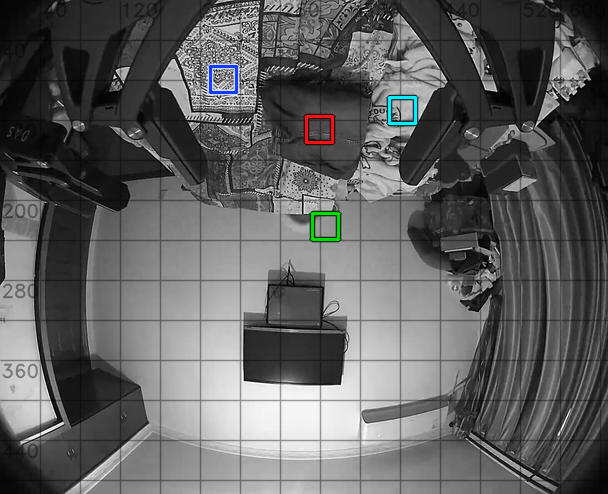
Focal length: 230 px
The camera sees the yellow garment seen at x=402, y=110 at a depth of 0.46 meters.
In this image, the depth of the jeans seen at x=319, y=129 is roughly 0.49 meters.
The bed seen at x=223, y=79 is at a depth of 0.38 meters.
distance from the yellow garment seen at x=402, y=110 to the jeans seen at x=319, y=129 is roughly 0.21 meters
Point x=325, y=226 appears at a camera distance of 1.76 meters.
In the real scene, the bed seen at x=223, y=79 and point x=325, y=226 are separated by 1.43 meters, point to point.
